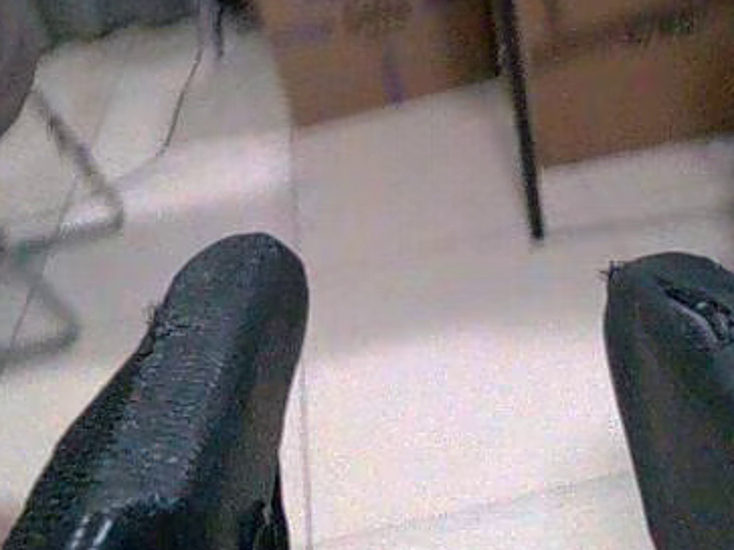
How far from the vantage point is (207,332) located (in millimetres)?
75

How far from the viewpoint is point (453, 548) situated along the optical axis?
3.286ft

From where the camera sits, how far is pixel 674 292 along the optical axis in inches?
3.21

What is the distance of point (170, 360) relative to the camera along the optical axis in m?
0.071

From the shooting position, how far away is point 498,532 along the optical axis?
3.291 feet

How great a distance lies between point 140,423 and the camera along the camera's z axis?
2.59 inches

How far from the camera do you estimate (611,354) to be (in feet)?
0.320

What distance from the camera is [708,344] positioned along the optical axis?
0.074 metres
